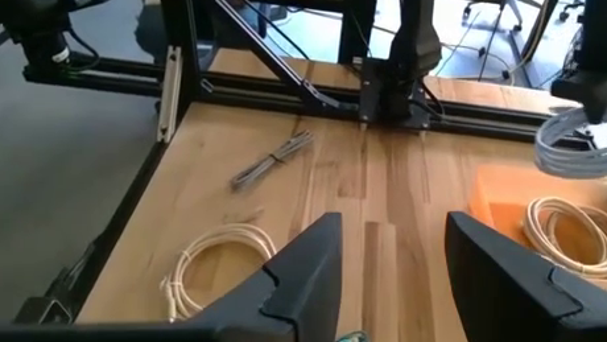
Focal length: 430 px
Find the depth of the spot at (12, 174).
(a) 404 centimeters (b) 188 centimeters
(b)

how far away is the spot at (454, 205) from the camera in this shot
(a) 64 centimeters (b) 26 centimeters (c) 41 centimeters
(a)

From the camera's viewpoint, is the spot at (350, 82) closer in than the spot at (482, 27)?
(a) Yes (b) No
(a)

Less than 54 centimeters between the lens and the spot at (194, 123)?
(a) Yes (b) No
(b)

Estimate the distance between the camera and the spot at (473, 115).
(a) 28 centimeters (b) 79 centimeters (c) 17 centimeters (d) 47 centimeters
(b)

